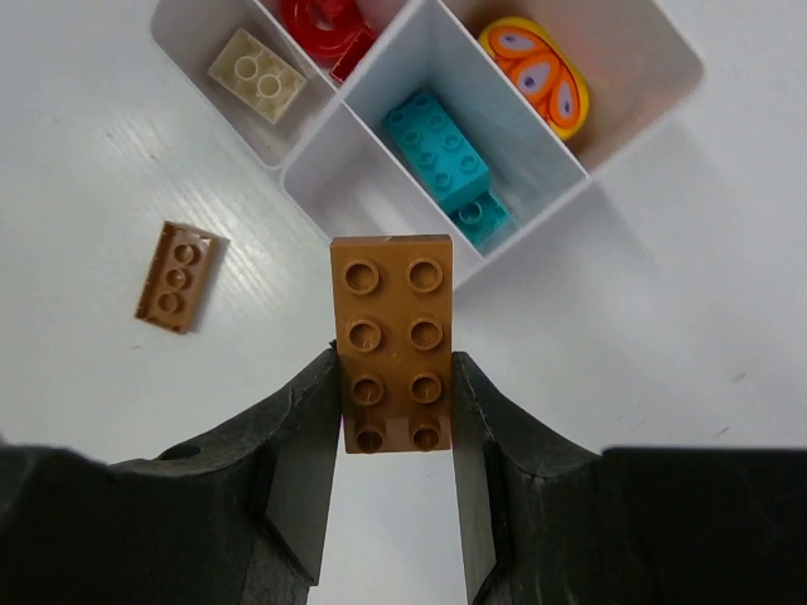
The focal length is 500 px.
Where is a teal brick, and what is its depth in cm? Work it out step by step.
Position in the image: (449, 169)
Edges: (403, 104), (473, 200)
Apparent span = √((473 - 403)² + (200 - 104)²) = 119 px
Real span ≈ 6.6 cm
Depth = focal length · real span / apparent span = 500 · 6.6 / 119 = 27.7 cm
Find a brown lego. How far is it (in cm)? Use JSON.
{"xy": [394, 289], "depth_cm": 13.0}
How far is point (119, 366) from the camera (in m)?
0.317
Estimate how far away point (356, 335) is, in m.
0.133
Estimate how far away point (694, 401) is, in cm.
31.1
